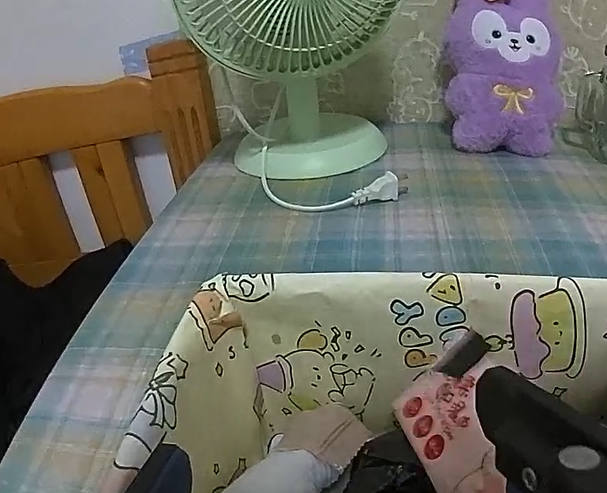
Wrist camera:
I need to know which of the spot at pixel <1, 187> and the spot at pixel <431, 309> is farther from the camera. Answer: the spot at pixel <1, 187>
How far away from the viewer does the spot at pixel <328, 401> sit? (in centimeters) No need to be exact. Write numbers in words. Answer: twenty centimetres
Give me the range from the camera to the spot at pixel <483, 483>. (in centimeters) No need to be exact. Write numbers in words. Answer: twelve centimetres
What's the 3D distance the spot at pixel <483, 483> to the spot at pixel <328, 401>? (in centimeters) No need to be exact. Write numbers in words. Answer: eight centimetres
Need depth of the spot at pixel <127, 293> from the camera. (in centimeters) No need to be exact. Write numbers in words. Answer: thirty-six centimetres
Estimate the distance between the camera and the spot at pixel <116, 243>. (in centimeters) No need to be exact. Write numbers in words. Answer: seventy-six centimetres
